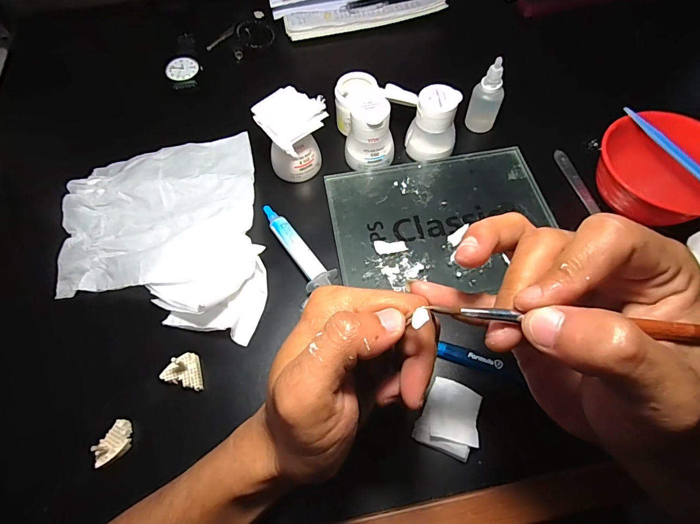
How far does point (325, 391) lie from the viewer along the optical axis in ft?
0.502

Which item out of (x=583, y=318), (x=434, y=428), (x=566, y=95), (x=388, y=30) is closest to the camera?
(x=583, y=318)

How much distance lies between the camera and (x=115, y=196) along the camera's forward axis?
0.366 meters

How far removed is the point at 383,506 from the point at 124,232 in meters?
0.315

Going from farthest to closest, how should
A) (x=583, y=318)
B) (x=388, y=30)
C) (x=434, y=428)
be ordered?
1. (x=388, y=30)
2. (x=434, y=428)
3. (x=583, y=318)

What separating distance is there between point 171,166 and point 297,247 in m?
0.164

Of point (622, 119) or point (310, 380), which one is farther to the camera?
point (622, 119)

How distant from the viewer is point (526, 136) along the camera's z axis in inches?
26.70

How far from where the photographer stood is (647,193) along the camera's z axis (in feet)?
1.142

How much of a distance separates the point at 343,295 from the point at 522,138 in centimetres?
63.4

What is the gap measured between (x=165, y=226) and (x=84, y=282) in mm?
82

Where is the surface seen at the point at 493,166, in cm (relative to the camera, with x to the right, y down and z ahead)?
(14.3, -9.6, 38.4)

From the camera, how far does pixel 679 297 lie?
0.505 feet

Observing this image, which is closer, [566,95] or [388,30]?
[388,30]

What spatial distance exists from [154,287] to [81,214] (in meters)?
0.116

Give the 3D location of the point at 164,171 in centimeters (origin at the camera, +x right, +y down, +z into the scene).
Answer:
(-18.4, -9.0, 38.0)

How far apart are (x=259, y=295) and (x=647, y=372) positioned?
0.862 feet

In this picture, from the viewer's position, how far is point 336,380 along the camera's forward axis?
15.7cm

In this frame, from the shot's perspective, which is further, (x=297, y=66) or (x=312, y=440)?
(x=297, y=66)

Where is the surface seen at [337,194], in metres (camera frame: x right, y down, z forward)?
(-0.012, -0.066, 0.375)

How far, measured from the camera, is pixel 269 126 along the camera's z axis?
33.9 centimetres

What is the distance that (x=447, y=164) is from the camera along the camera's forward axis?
385 millimetres

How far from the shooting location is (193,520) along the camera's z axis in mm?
183
